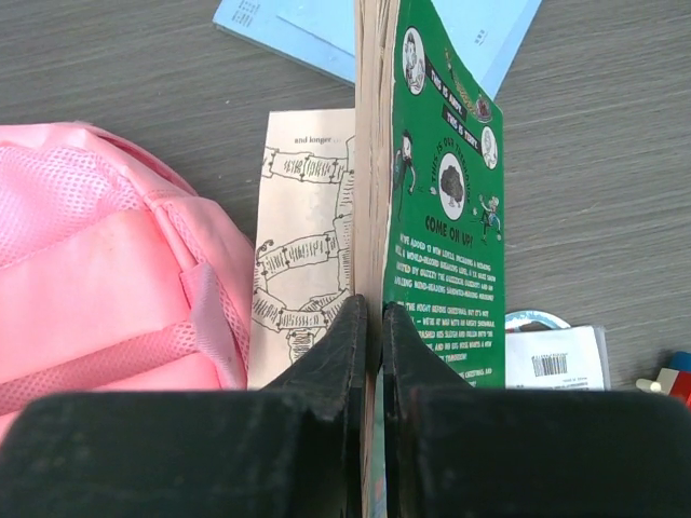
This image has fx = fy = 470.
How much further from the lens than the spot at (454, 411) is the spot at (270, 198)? 22.9 cm
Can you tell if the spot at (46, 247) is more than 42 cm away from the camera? No
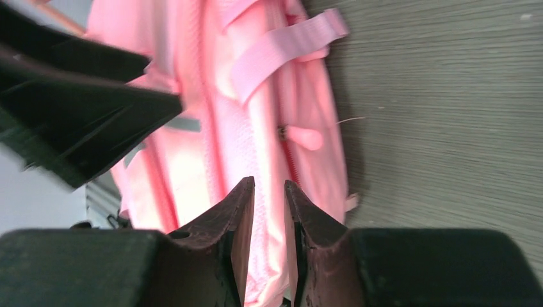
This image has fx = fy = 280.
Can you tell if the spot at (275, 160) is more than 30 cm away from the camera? No
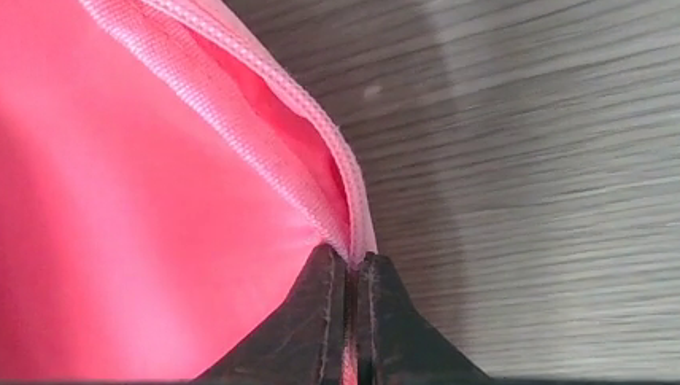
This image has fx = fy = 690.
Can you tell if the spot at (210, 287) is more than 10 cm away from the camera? Yes
